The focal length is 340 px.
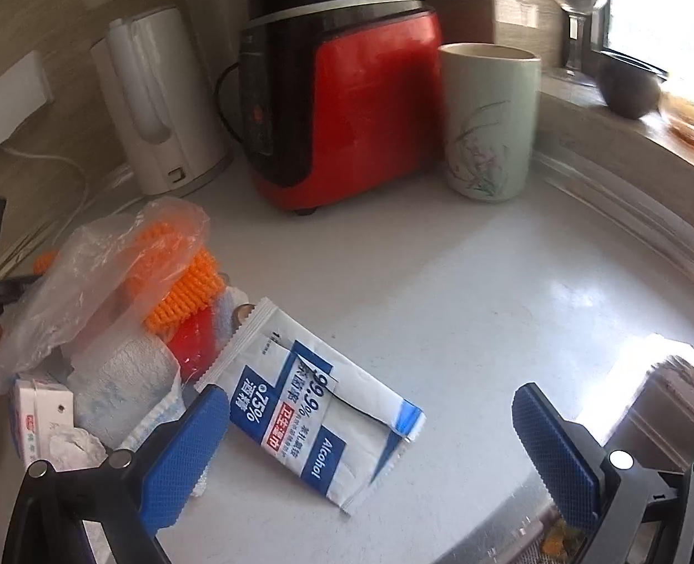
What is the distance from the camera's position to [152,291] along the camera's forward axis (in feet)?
0.576

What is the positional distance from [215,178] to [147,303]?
0.298m

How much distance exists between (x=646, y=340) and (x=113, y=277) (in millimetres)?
358

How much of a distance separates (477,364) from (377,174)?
0.193m

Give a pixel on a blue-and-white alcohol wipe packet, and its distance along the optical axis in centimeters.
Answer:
(316, 409), 17.0 centimeters

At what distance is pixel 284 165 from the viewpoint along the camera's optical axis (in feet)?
0.926

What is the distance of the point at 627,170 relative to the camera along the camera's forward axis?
221mm

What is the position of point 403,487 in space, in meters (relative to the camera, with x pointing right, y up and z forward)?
(0.028, -0.105, 0.151)

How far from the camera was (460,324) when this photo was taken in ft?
0.697

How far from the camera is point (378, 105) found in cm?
26.5

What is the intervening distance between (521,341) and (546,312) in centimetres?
3.3

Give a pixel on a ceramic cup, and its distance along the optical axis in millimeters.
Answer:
(488, 120), 232 millimeters

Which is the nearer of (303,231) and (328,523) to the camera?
(328,523)

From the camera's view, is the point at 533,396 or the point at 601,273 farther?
the point at 601,273

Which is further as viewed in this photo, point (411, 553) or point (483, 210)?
point (483, 210)

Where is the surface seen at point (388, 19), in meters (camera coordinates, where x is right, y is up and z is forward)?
(0.030, 0.220, 0.223)

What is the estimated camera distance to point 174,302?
20.7 centimetres

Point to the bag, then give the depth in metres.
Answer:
(94, 281), 0.173 metres

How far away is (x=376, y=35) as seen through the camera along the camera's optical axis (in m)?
0.227

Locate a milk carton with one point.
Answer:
[41,414]

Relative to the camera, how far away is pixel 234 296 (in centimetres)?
24.1
